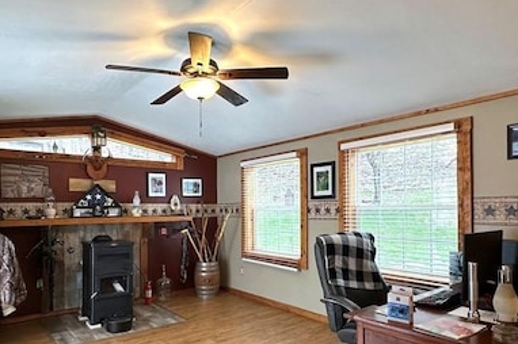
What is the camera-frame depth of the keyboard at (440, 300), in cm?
225.4
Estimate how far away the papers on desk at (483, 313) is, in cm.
197.2
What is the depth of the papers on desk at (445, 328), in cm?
179.7
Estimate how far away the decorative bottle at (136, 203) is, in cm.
514.1
